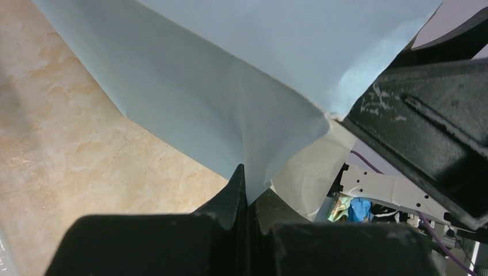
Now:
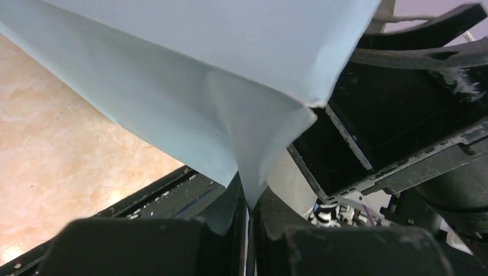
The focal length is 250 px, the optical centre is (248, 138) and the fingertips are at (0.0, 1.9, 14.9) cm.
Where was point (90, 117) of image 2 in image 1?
[138, 158]
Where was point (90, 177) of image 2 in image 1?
[143, 209]
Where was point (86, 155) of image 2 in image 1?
[137, 190]
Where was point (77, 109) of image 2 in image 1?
[126, 151]
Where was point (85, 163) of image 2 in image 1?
[137, 197]
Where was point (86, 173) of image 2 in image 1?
[139, 206]
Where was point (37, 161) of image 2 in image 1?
[99, 199]
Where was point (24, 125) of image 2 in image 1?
[88, 172]
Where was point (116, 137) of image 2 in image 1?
[160, 172]
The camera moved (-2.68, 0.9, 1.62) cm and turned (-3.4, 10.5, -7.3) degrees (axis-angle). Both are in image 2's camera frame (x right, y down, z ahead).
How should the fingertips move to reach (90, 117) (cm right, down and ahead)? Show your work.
In image 1: (138, 158)
Lens distortion: small
Corrected for the turn = (138, 158) rotated by (3.4, -10.5, 7.3) degrees = (77, 126)
Parallax in x = 77 − 90 = -13 px
Pixels from centre = 77 − 248 = -171 px
Depth = (focal length × move right − pixels from centre × move ahead) ÷ parallax = (250 × (-2.68) − (-171) × 1.62) ÷ (-13) = (-670 − (-277.02)) ÷ (-13) = -392.98 ÷ (-13) = 30.2 cm
Right of the camera ≈ -19.3 cm
Down from the camera ≈ -2.5 cm
Offset = (right, down, depth) − fingertips = (-19.3, -2.5, 30.2) − (0.0, 1.9, 14.9) = (-19.3, -4.4, 15.3) cm
Is that point where the fingertips would close? no
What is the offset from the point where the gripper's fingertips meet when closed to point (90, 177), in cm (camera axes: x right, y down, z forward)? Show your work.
In image 1: (143, 209)
Lens distortion: small
Corrected for the turn = (143, 209) rotated by (3.4, -10.5, 7.3) degrees = (78, 182)
Parallax in x = 78 − 90 = -12 px
Pixels from centre = 78 − 248 = -170 px
Depth = (focal length × move right − pixels from centre × move ahead) ÷ parallax = (250 × (-2.68) − (-170) × 1.62) ÷ (-12) = (-670 − (-275.4)) ÷ (-12) = -394.6 ÷ (-12) = 32.9 cm
Right of the camera ≈ -21.0 cm
Down from the camera ≈ 5.3 cm
Offset = (right, down, depth) − fingertips = (-21.0, 5.3, 32.9) − (0.0, 1.9, 14.9) = (-21.0, 3.4, 18.0) cm
Is that point where the fingertips would close? no
